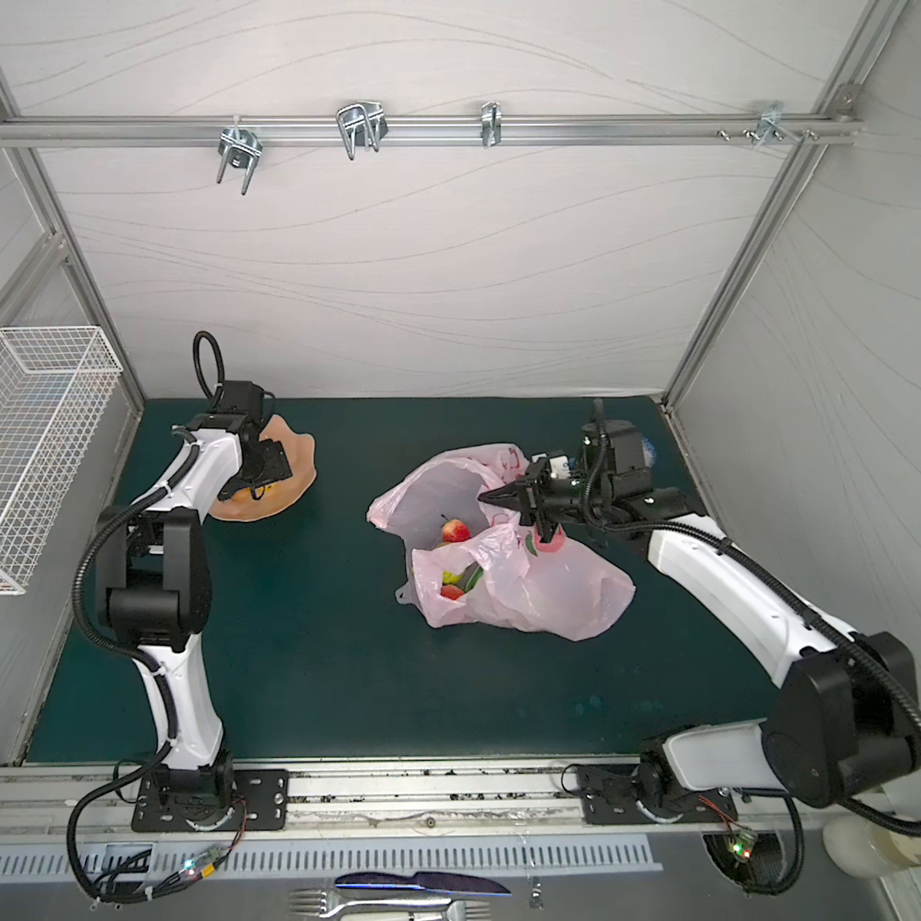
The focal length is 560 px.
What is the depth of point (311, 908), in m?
0.678
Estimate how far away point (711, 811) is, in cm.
73.8
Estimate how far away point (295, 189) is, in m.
0.917
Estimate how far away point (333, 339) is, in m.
1.143
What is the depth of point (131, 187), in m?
0.915
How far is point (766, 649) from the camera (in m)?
0.478
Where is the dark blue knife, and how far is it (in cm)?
(423, 882), 69.6 cm
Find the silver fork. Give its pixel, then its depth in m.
(307, 905), 0.682 m
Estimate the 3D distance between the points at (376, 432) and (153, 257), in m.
0.510
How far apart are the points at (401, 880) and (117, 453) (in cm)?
93.8
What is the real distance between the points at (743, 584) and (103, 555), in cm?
59.1
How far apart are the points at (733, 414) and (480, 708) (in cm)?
74.6
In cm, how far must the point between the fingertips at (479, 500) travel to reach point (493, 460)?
9.1
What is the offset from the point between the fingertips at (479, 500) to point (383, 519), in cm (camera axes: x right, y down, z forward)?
-13.8, 3.8, 7.3
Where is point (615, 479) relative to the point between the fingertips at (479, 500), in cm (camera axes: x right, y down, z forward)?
13.2, -3.7, -15.4
